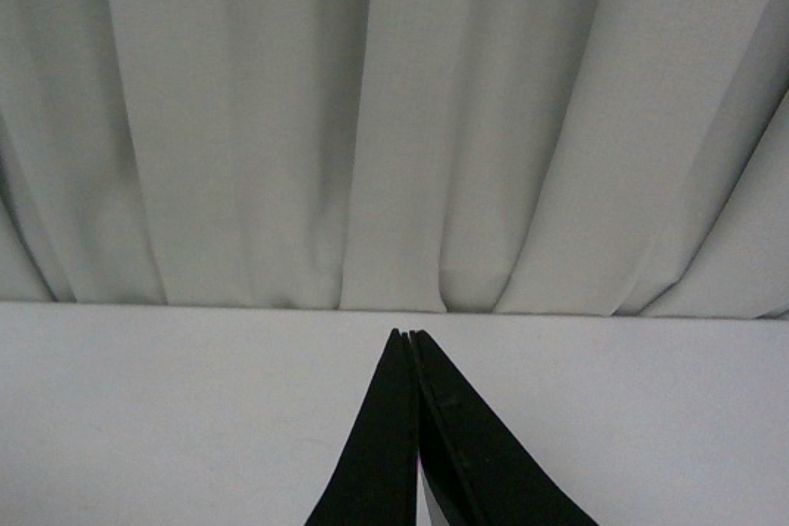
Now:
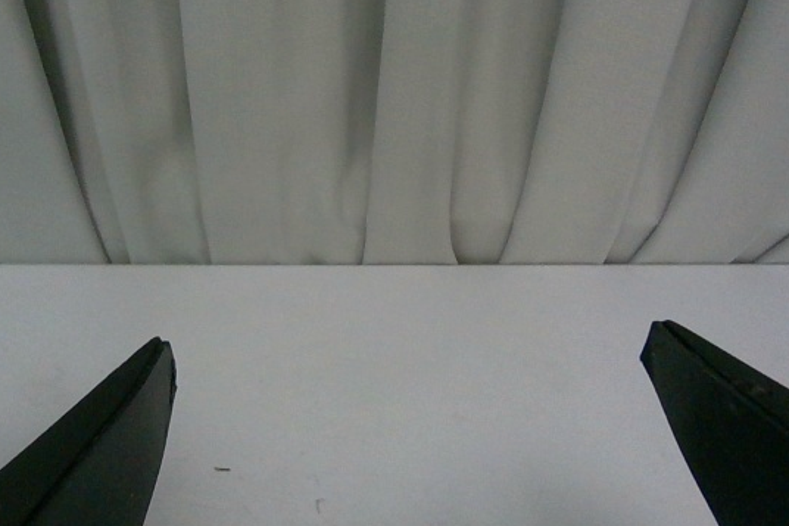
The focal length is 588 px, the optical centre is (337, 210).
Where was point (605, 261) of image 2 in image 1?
[615, 313]
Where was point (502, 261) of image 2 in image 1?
[497, 310]
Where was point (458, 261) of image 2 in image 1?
[447, 309]
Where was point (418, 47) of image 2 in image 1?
[408, 84]
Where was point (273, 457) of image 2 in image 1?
out of view
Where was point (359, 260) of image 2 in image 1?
[335, 305]
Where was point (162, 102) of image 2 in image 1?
[100, 132]
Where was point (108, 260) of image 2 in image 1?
[52, 297]
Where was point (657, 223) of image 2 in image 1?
[675, 277]
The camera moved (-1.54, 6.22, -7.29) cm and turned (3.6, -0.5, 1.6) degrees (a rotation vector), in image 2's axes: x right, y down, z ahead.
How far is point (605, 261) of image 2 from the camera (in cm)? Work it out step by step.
Match in image 1: (615, 313)
Lens distortion: small
With the camera's turn undone = (615, 313) rotated by (-3.6, 0.5, -1.6) degrees = (628, 344)
Parallax in y = 344 − 261 = 83 px
Pixels from centre = 344 − 210 = 134 px
Depth = (focal length × move down − pixels from centre × move ahead) ÷ parallax = (588 × 6.22 − 134 × (-7.29)) ÷ 83 = (3657.36 − (-976.86)) ÷ 83 = 4634.22 ÷ 83 = 55.8 cm
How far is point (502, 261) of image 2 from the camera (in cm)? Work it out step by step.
Match in image 1: (497, 310)
Lens distortion: small
With the camera's turn undone = (497, 310) rotated by (-3.6, 0.5, -1.6) degrees = (508, 344)
Parallax in y = 344 − 261 = 83 px
Pixels from centre = 344 − 210 = 134 px
Depth = (focal length × move down − pixels from centre × move ahead) ÷ parallax = (588 × 6.22 − 134 × (-7.29)) ÷ 83 = (3657.36 − (-976.86)) ÷ 83 = 4634.22 ÷ 83 = 55.8 cm
